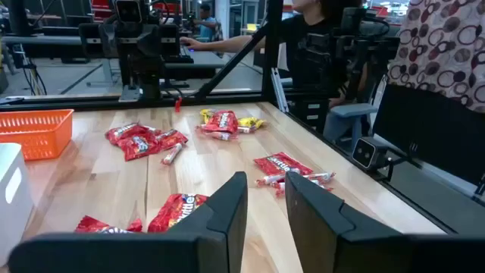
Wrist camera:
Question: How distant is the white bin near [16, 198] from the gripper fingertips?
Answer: 0.309 meters

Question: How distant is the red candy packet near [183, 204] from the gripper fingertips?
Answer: 0.243 meters

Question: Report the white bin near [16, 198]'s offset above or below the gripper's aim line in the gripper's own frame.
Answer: down 0.098 meters

